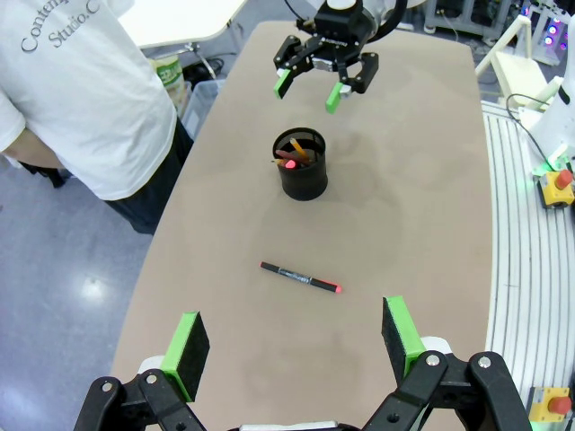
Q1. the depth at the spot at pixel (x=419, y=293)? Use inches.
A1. 18.8 in

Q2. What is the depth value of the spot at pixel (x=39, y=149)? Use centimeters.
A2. 56.5 cm

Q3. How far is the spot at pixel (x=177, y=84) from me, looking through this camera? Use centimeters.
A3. 174.1 cm

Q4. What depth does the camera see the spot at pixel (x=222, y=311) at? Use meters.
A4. 0.509 m

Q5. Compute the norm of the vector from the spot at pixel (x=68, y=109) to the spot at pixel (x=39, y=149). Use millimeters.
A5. 136 mm

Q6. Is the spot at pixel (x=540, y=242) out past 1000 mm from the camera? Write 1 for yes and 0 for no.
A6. 0

